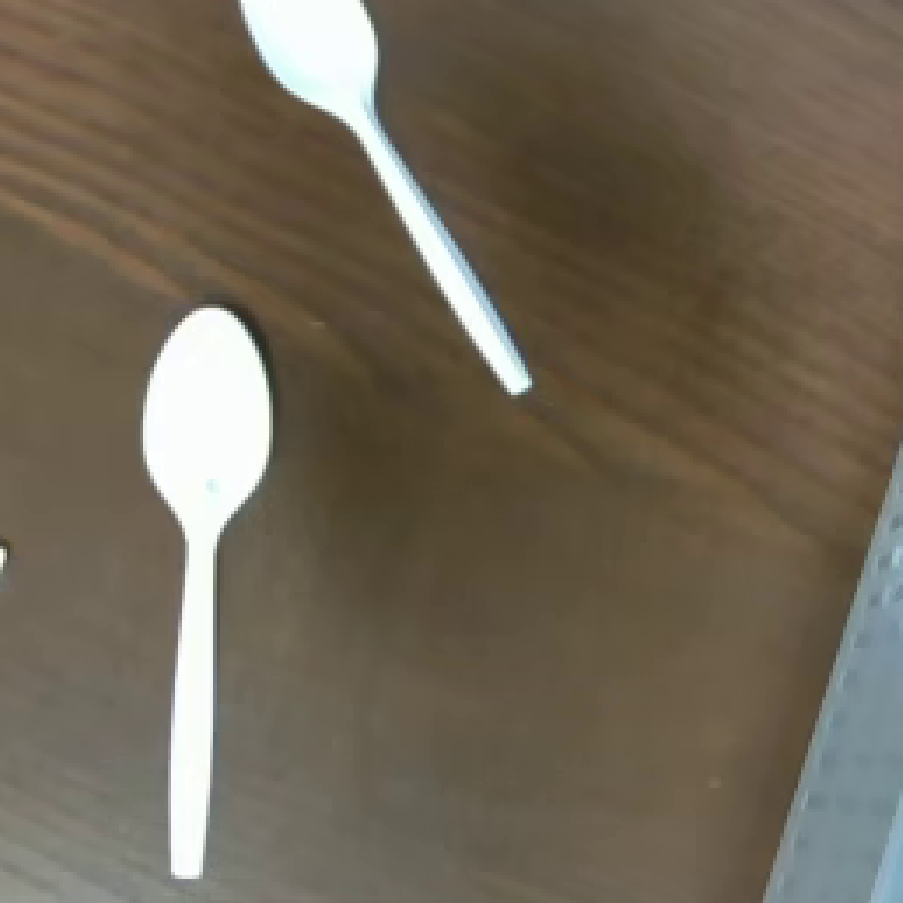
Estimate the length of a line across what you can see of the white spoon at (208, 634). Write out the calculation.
Real size ≈ 15.5 cm
Endpoints: (208, 309), (208, 820)
Size in the image = 820 − 309 = 511 px
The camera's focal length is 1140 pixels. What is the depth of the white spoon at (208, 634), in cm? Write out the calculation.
Depth = focal length × real size / size in the image = 1140 × 15.5 / 511 = 34.6 cm
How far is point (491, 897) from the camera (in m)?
0.349
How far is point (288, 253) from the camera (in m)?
0.362
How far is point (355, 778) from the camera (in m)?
0.347
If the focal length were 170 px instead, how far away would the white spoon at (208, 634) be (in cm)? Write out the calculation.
Depth = focal length × real size / size in the image = 170 × 15.5 / 511 = 5.2 cm
